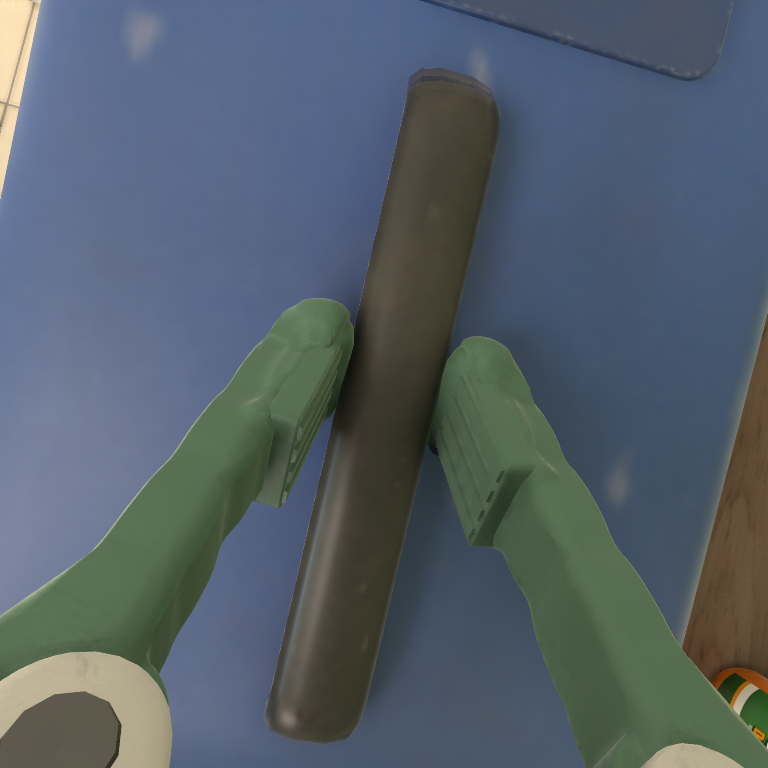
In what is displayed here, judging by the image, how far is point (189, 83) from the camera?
0.136 metres

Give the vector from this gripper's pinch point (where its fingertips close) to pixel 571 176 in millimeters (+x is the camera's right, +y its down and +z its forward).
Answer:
(46, -50, 11)

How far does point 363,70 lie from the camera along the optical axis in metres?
0.140

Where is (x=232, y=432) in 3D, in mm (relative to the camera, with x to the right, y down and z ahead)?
(-24, 8, 91)

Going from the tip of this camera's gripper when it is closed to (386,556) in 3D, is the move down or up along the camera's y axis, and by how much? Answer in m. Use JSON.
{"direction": "down", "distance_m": 0.041}

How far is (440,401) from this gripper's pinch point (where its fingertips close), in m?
0.014

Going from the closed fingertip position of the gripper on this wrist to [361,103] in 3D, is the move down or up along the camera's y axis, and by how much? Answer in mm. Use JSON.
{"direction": "up", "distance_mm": 66}

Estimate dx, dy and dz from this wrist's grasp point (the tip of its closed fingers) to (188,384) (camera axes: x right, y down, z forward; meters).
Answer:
(-0.049, 0.002, 0.005)

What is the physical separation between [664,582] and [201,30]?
181 mm

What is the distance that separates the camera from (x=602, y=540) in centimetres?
9.4

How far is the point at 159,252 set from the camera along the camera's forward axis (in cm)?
13.8

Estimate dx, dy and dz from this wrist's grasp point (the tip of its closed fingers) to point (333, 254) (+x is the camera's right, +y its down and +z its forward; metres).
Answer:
(-0.014, -0.029, 0.006)

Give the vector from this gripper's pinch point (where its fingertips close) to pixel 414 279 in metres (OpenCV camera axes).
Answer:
(0.005, -0.020, -0.010)

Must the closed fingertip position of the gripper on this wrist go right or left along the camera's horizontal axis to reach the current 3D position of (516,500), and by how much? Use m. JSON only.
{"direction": "right", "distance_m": 0.022}

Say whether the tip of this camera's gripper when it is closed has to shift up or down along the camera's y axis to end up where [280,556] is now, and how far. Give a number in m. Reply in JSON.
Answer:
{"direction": "down", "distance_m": 0.045}

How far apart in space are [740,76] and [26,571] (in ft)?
0.712

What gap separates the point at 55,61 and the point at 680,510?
7.48 inches

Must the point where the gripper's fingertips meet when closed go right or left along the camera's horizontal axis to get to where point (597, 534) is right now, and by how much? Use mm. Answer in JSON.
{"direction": "right", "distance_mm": 33}

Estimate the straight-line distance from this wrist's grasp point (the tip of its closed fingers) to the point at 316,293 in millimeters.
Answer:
28

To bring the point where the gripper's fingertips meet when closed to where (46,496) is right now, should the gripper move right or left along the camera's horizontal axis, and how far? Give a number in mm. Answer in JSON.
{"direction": "left", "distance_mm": 82}
